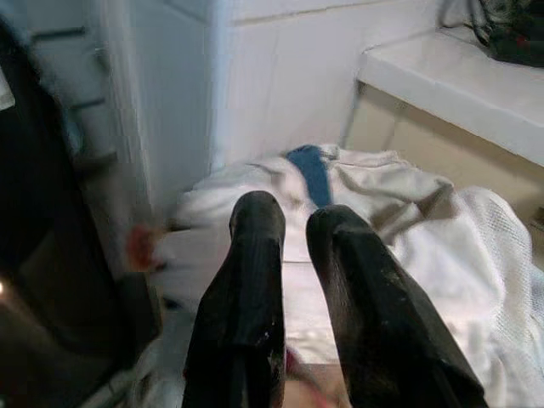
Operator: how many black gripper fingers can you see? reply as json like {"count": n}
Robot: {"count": 2}
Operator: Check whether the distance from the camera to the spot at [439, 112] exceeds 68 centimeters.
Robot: No
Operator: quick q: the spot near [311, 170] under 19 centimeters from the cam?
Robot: No
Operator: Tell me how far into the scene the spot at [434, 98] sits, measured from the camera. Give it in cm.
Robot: 37.7
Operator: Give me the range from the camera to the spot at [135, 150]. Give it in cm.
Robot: 40.8
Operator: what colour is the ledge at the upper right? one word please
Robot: white
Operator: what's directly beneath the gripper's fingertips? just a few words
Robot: a pile of crumpled fabric
